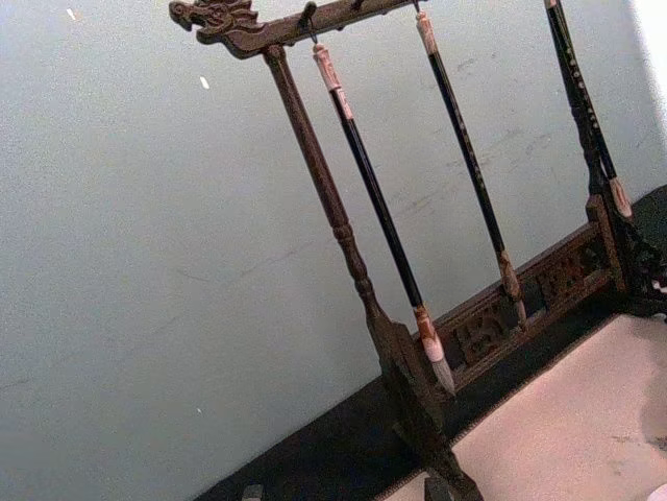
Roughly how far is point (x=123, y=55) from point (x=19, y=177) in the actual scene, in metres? ~0.131 metres.
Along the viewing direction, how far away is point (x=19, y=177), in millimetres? ~329 millimetres.
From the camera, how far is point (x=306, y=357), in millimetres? ~438 millimetres.
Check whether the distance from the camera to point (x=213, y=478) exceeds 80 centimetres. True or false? False.
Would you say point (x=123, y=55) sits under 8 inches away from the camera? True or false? False.
